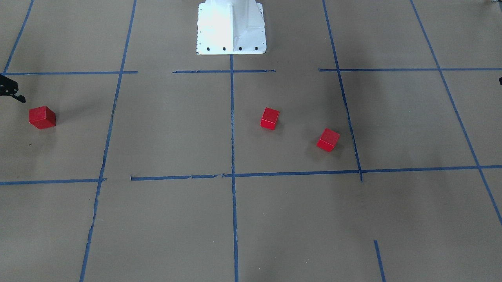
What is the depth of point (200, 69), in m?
0.989
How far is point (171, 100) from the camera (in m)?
0.930
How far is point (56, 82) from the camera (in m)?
0.942
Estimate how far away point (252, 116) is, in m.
0.921
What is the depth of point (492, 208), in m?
0.824
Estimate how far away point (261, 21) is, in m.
1.059
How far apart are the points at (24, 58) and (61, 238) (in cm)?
67.5
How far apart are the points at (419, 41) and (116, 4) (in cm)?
124.0
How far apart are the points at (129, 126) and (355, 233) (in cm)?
77.2
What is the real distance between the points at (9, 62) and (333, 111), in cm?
116.1
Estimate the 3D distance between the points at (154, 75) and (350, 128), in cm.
71.5
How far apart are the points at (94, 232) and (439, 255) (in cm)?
96.6
